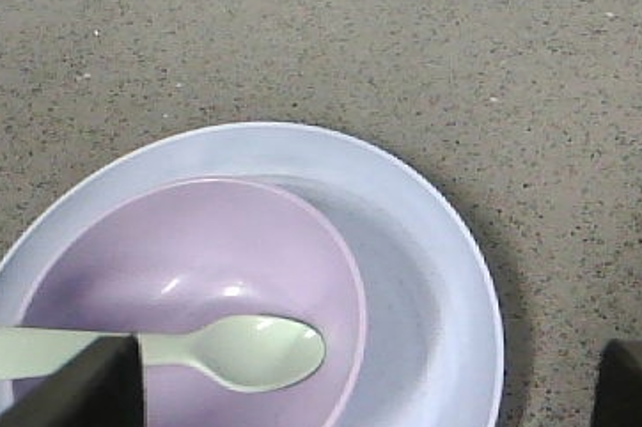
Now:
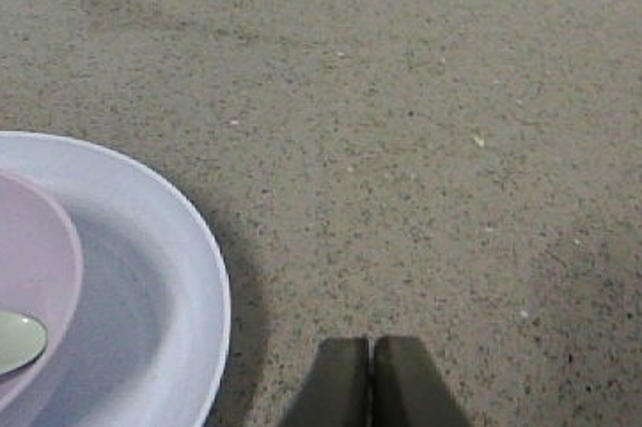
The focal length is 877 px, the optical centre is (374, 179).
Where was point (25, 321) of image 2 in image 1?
[306, 333]
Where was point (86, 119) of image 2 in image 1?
[345, 92]
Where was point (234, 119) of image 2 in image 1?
[494, 96]
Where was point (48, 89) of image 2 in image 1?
[308, 55]
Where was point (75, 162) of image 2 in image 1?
[342, 156]
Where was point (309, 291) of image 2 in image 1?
[575, 307]
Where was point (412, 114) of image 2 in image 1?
out of view
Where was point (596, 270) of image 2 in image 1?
out of view
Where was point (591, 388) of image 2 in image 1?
out of view
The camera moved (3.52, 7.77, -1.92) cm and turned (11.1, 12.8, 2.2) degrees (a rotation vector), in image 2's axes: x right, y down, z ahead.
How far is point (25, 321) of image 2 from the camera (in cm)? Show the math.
In image 1: (306, 333)
Lens distortion: small
Without the rotation = (306, 333) rotated by (-11.1, -12.8, -2.2) degrees = (102, 536)
Disparity in y = 536 - 321 = 215 px
Pixels from centre = 536 - 179 = 357 px
Depth = (focal length * move down - pixels from centre * move ahead) / disparity = (877 * 7.77 - 357 * (-1.92)) / 215 = (6814.29 - (-685.44)) / 215 = 7499.73 / 215 = 34.9 cm
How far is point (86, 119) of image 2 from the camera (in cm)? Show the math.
In image 1: (345, 92)
Lens distortion: small
Without the rotation = (345, 92) rotated by (-11.1, -12.8, -2.2) degrees = (143, 268)
Disparity in y = 268 - 119 = 149 px
Pixels from centre = 268 - 179 = 89 px
Depth = (focal length * move down - pixels from centre * move ahead) / disparity = (877 * 7.77 - 89 * (-1.92)) / 149 = (6814.29 - (-170.88)) / 149 = 6985.17 / 149 = 46.9 cm
